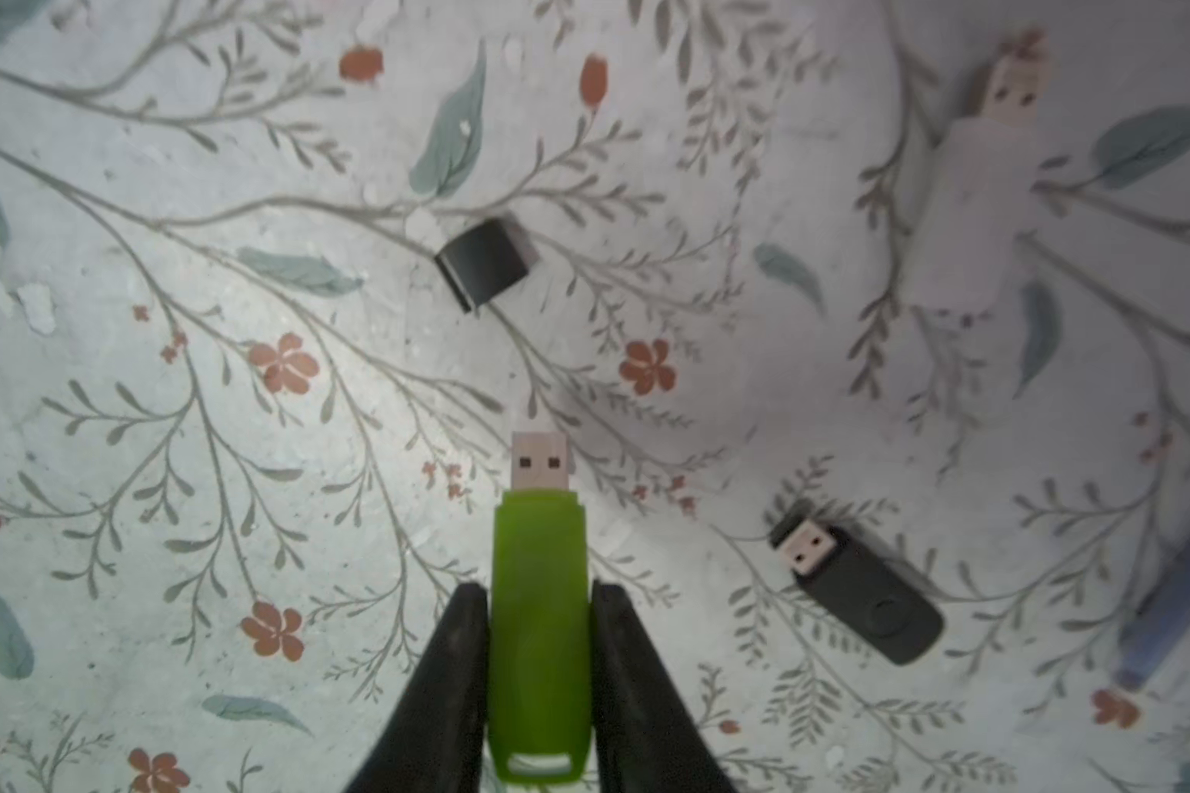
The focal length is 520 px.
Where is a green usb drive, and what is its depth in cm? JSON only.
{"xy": [538, 631], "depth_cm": 8.4}
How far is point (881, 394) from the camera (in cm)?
13.1
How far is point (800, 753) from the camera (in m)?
0.159
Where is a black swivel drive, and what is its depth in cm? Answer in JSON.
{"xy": [857, 591], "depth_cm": 13.6}
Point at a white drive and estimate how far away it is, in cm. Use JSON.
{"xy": [972, 206], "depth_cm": 11.1}
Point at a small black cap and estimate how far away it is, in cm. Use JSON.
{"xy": [485, 261], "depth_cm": 11.3}
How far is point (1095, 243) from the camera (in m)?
0.123
